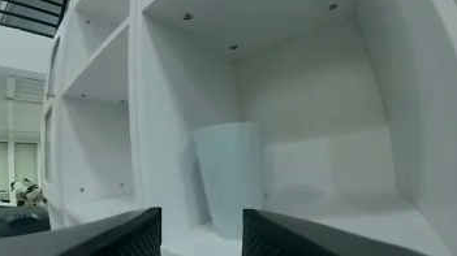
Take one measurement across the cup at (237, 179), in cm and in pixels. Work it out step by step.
Real span ≈ 6.5 cm
Edge pixels: (203, 185), (262, 176)
Span in the image = √((262 − 203)² + (185 − 176)²) = 60 px
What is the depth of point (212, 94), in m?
0.330
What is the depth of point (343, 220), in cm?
18.6
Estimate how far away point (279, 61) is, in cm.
35.1
